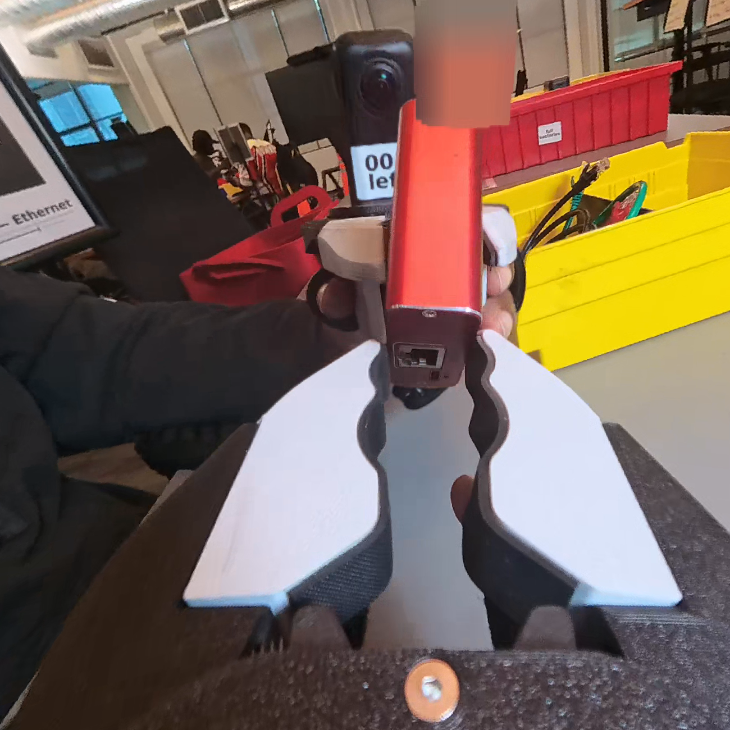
Question: what is the distance from camera to the yellow bin seen at (711, 242) minus the distance to point (402, 191)
Report lengths in cm.
Answer: From the viewpoint, the yellow bin seen at (711, 242) is farther than point (402, 191) by approximately 15.6 cm.

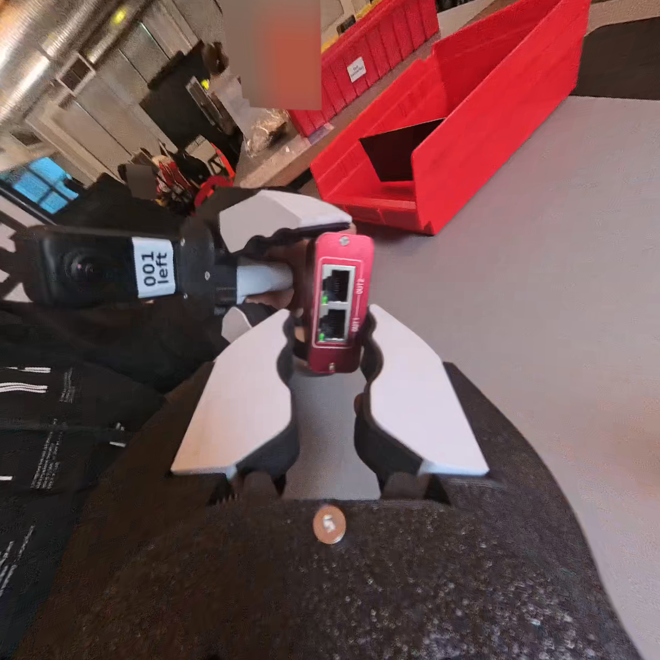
Question: what is the distance from camera to point (21, 362) minus the distance to the switch seen at (337, 303)
Report lengths in cm.
Answer: From the viewpoint, point (21, 362) is farther than the switch seen at (337, 303) by approximately 15.1 cm.

